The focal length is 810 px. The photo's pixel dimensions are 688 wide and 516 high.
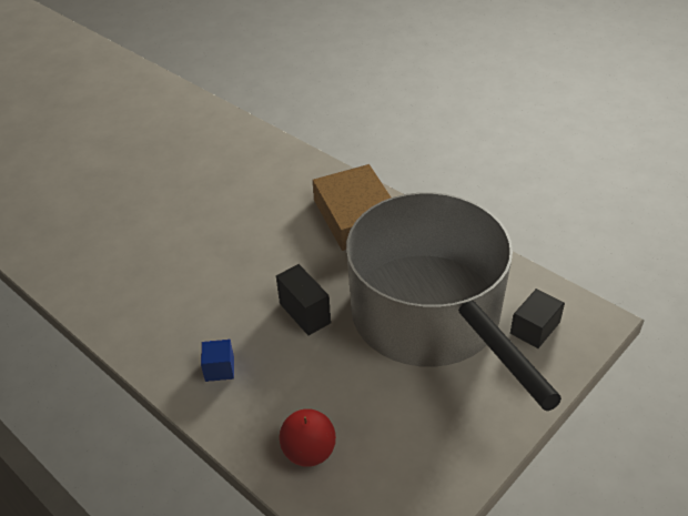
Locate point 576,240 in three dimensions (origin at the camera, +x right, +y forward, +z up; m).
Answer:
(0.594, 2.119, 0.045)

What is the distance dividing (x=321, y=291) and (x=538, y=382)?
1.047 feet

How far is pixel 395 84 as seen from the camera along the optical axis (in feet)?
8.715

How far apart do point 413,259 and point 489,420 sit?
10.72 inches

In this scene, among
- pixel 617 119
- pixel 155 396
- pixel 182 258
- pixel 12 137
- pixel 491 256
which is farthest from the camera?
pixel 617 119

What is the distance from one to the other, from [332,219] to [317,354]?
0.222 metres

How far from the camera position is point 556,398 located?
809mm

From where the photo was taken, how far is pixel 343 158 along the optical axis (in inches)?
94.31

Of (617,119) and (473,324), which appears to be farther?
(617,119)

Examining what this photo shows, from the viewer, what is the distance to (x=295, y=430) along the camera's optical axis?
885mm

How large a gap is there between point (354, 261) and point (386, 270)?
0.267 feet

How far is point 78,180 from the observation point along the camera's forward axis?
129.8 centimetres

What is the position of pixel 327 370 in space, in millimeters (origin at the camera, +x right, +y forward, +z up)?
(-20, 1013, -140)

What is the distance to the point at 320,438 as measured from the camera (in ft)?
2.897

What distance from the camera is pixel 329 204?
3.840 ft

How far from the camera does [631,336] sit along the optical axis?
41.22 inches
